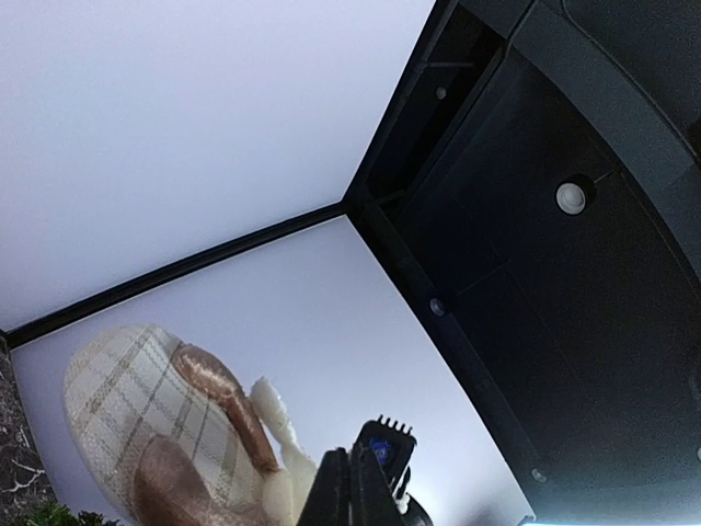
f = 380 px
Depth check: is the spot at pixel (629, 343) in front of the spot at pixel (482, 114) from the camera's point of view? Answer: yep
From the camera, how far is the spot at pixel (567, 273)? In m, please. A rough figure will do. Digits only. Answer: 1.9
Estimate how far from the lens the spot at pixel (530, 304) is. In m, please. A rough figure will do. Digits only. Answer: 2.2
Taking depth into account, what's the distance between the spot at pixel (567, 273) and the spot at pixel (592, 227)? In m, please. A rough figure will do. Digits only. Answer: 0.3
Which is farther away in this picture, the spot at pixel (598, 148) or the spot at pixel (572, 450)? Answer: spot at pixel (572, 450)
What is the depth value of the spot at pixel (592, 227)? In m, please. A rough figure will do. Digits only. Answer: 1.7
